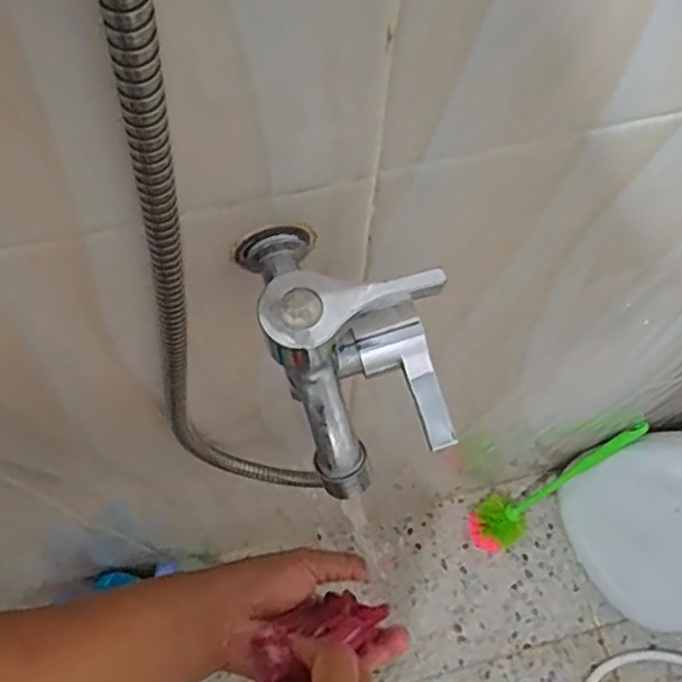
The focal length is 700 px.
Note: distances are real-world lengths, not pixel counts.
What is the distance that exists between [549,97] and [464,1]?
0.216 ft

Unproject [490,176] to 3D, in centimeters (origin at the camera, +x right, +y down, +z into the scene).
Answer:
(6.3, -6.9, 29.3)

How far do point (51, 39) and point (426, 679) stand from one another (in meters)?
1.093

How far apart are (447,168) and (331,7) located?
0.326ft

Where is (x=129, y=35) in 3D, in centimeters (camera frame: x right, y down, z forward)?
(-4.9, -7.1, 16.3)

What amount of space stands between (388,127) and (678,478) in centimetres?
88.2

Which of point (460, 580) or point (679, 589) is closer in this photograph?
point (679, 589)

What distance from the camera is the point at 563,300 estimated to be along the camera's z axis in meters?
0.458

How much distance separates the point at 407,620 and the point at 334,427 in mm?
958

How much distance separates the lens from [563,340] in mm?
529

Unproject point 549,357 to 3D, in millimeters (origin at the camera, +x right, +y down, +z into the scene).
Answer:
(167, 13, 562)

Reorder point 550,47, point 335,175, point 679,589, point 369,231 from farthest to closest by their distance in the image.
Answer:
point 679,589 > point 369,231 > point 335,175 > point 550,47

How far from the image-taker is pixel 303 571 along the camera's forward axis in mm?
444

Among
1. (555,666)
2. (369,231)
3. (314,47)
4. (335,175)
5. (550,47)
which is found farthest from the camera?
(555,666)

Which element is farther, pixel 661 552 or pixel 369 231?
pixel 661 552

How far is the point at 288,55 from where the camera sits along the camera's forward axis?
203mm

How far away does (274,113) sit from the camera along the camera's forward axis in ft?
0.731

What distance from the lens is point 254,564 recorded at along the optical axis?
439 mm

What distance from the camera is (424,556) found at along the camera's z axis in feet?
3.841

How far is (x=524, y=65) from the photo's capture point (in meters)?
0.238

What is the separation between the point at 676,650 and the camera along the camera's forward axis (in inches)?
44.89

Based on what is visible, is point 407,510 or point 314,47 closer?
point 314,47

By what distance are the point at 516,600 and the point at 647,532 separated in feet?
0.867
